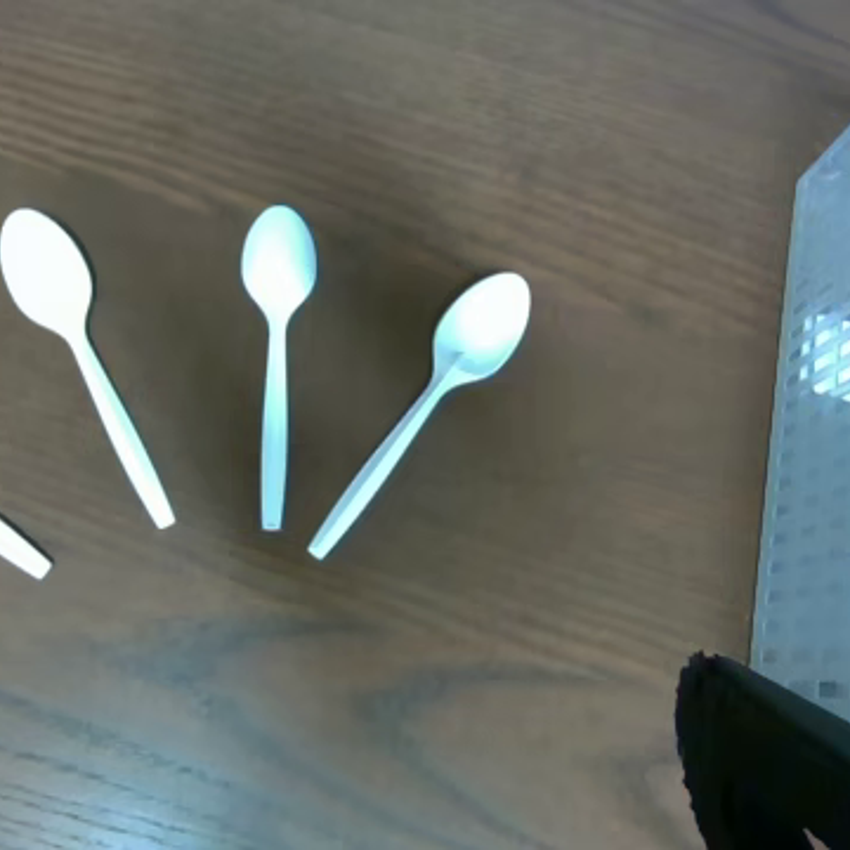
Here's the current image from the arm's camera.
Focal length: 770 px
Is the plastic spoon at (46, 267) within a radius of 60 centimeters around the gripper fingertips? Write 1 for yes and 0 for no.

1

